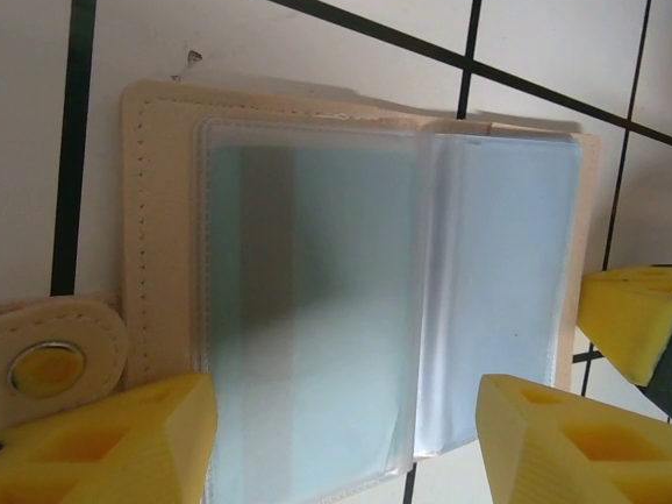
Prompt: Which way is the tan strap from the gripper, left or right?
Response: left

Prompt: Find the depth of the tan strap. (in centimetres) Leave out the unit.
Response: 8.3

